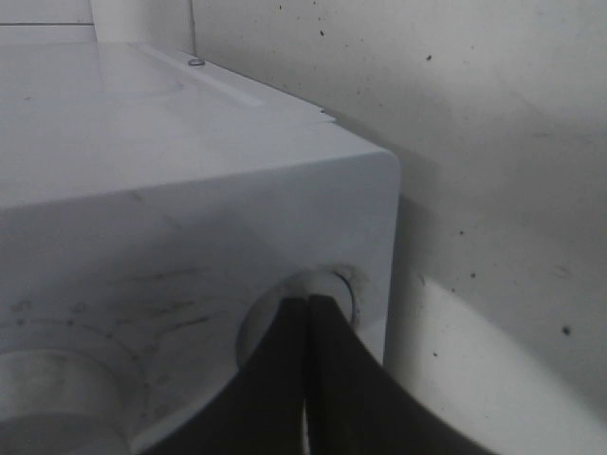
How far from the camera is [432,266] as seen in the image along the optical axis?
0.141 meters

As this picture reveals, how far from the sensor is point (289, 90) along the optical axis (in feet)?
0.678

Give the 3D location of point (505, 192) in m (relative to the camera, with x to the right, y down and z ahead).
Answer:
(0.048, -0.004, 0.112)

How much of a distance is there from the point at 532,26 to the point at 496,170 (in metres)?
0.032

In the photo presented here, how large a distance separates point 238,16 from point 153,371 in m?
0.196

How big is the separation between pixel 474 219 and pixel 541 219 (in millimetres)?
19

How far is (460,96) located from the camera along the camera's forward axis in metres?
0.120

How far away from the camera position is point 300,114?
5.76 inches

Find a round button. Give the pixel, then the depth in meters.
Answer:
(332, 289), 0.122 meters

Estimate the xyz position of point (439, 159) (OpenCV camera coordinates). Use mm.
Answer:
(37, -14, 131)

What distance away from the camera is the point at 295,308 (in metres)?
0.108

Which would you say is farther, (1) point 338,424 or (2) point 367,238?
(2) point 367,238

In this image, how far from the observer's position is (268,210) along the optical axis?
0.105 metres

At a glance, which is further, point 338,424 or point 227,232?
point 227,232

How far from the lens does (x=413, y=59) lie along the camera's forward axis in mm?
133

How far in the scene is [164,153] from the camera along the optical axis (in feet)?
0.355

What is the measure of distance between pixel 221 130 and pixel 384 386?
79mm

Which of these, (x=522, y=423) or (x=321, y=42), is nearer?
(x=522, y=423)
